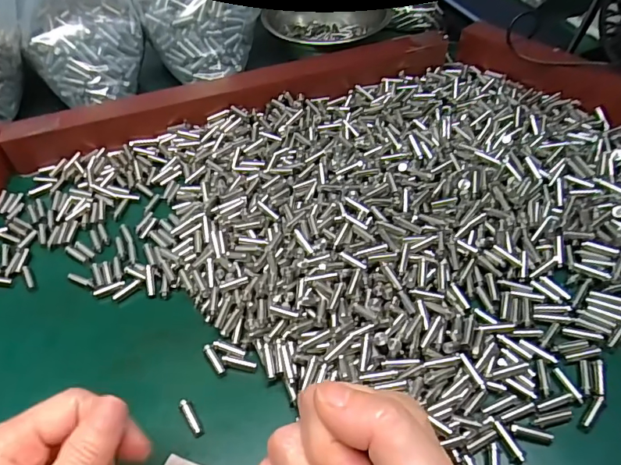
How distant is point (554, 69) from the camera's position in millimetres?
436

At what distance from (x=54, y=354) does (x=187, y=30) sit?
296 mm

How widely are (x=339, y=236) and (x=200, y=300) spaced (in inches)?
3.99

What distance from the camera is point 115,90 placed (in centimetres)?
42.9

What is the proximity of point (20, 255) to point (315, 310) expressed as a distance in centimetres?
22.0

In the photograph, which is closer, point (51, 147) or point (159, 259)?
point (159, 259)

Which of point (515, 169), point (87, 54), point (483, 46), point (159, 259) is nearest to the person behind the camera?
point (159, 259)

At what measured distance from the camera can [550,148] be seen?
0.379 meters

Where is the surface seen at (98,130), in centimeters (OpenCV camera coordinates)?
(-18.3, -8.8, 40.5)

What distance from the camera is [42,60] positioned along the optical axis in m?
0.410

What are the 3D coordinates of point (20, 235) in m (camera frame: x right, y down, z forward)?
(-0.218, 0.002, 0.350)

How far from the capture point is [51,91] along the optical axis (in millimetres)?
439

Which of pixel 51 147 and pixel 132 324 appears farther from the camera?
pixel 51 147

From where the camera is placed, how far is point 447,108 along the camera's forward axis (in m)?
0.426

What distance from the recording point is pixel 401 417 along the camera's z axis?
156 millimetres

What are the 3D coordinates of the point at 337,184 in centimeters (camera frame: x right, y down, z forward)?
(2.0, -3.6, 36.8)

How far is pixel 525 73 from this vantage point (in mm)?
445

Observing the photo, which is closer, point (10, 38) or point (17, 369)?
point (17, 369)

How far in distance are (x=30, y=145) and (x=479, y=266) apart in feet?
1.191

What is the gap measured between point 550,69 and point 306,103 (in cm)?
21.3

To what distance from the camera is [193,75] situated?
0.447 meters

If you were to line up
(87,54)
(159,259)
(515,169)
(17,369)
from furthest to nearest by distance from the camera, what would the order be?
(87,54) → (515,169) → (159,259) → (17,369)

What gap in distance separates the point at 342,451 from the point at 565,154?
0.997 feet
